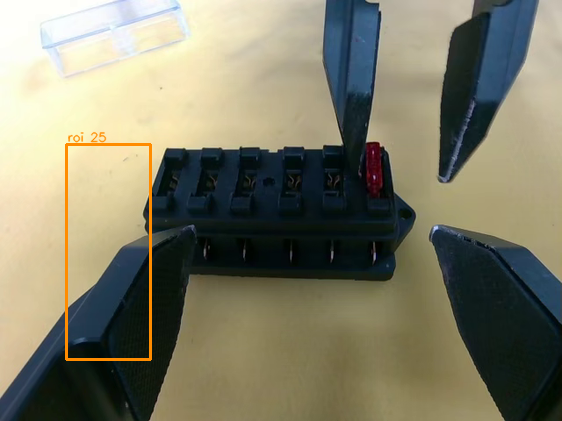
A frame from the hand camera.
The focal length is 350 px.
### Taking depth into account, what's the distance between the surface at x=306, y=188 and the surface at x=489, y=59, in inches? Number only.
2.7

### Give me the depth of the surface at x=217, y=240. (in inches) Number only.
5.2

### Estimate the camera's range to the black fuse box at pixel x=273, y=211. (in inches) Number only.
4.9

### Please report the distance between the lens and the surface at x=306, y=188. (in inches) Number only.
5.0

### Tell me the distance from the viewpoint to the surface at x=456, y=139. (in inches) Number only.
4.3

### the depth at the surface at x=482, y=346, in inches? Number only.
3.0

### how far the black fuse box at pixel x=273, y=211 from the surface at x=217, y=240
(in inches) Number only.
1.0

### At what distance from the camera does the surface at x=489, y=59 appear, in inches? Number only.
3.7

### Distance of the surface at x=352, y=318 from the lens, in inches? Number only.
4.8

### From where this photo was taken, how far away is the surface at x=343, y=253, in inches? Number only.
5.1

